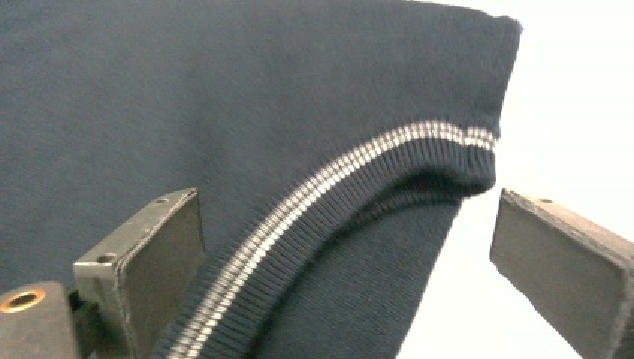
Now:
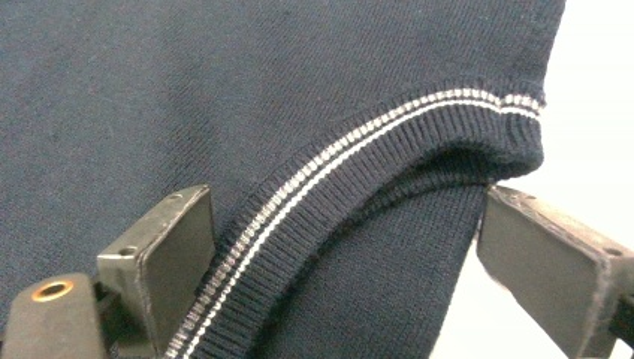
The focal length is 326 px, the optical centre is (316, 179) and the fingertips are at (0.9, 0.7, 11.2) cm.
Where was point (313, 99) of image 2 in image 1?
[310, 129]
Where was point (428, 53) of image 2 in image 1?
[406, 91]
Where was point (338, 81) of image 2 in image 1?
[331, 114]
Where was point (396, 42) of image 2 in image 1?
[381, 82]
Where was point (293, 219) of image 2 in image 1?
[293, 230]
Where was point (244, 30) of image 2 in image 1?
[252, 71]
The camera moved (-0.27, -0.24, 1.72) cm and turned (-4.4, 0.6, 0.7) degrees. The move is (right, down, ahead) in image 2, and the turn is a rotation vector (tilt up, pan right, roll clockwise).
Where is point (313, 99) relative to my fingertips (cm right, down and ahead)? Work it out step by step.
In image 1: (310, 129)
Lens distortion: small
Corrected for the turn = (310, 129) rotated by (4.4, -0.6, -0.7) degrees = (306, 103)
Parallax in x = 306 − 313 = -7 px, too small to triangulate
Estimated depth ≈ 10.4 cm
Right of the camera = (x − centre x) × depth ÷ focal length = (313 − 316) × 10.4 ÷ 326 = -0.1 cm
Down from the camera = (y − centre y) × depth ÷ focal length = (99 − 179) × 10.4 ÷ 326 = -2.6 cm
From the fingertips = (right, down, depth) − fingertips = (-0.1, -2.6, 10.4) − (0.9, 0.7, 11.2) = (-1.0, -3.3, -0.8) cm
Between the fingers? no
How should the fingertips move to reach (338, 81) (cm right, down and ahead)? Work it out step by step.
In image 1: (331, 114)
Lens distortion: small
Corrected for the turn = (331, 114) rotated by (4.4, -0.6, -0.7) degrees = (327, 87)
Parallax in x = 327 − 338 = -11 px
Pixels from centre = 327 − 316 = 11 px
Depth = (focal length × move right − pixels from centre × move ahead) ÷ parallax = (326 × (-0.27) − 11 × 1.72) ÷ (-11) = (-88.02 − 18.92) ÷ (-11) = -106.94 ÷ (-11) = 9.7 cm
Right of the camera = (x − centre x) × depth ÷ focal length = (338 − 316) × 9.7 ÷ 326 = 0.7 cm
Down from the camera = (y − centre y) × depth ÷ focal length = (81 − 179) × 9.7 ÷ 326 = -2.9 cm
From the fingertips = (right, down, depth) − fingertips = (0.7, -2.9, 9.7) − (0.9, 0.7, 11.2) = (-0.2, -3.6, -1.5) cm
Between the fingers? no
